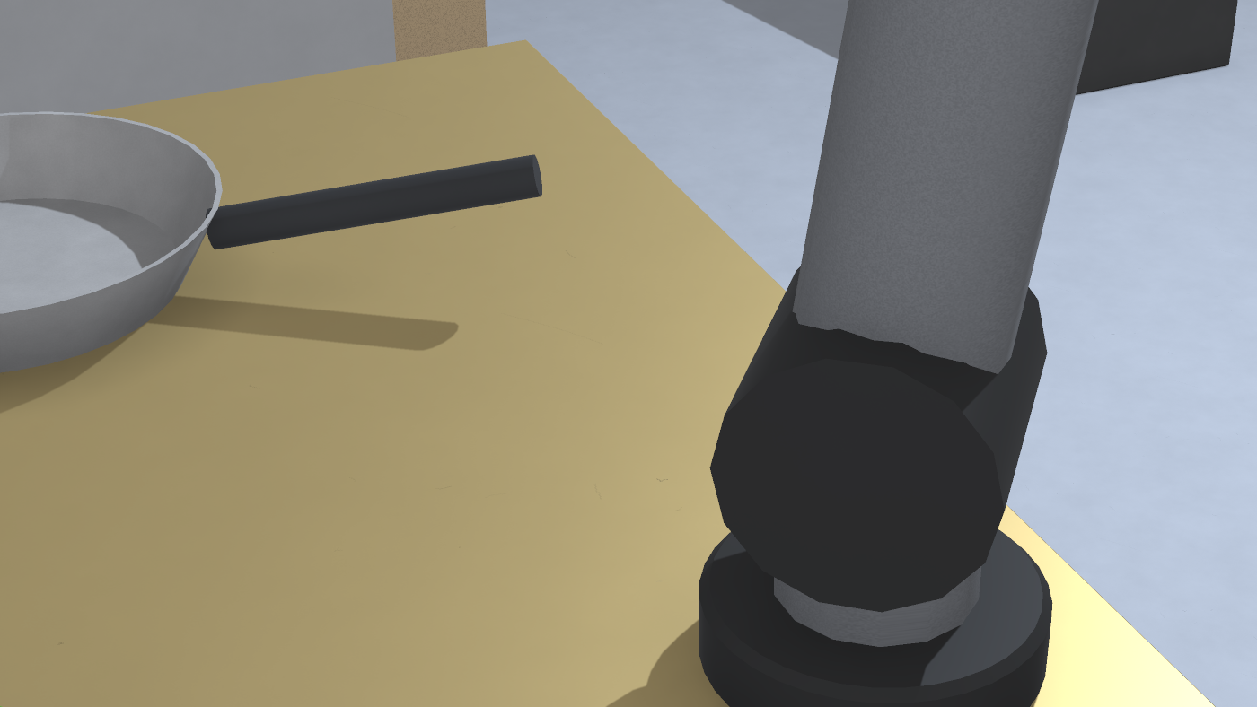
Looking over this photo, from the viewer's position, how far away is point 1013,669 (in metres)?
0.831

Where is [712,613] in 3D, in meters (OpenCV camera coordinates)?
(0.032, 0.100, 0.859)

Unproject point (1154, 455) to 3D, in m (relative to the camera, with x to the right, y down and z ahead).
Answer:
(0.547, 0.106, 2.313)

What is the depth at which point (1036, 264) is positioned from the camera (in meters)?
2.683

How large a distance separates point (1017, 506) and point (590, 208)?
1101 mm

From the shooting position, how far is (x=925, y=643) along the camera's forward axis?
0.839 meters

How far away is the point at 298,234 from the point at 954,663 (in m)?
0.461

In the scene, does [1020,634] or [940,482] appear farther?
[1020,634]

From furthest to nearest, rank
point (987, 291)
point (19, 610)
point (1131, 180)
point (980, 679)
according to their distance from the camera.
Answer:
point (1131, 180), point (19, 610), point (980, 679), point (987, 291)

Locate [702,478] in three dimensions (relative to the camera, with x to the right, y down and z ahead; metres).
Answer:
(0.033, 0.056, 1.002)

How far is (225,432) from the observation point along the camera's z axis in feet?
3.409

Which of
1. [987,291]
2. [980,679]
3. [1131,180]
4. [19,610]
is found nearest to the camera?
[987,291]

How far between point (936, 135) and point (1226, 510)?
1.591 meters

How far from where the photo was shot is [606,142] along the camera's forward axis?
1.316m

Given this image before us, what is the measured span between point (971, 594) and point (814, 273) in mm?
152

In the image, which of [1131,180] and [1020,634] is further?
[1131,180]

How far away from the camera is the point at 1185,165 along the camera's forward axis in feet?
9.580

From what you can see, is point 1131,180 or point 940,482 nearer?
point 940,482

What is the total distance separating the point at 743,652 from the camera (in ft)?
2.751

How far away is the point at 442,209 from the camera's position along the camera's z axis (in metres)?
1.128

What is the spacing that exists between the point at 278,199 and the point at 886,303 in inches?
18.23

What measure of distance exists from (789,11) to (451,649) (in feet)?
8.573

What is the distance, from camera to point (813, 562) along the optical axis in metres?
0.805
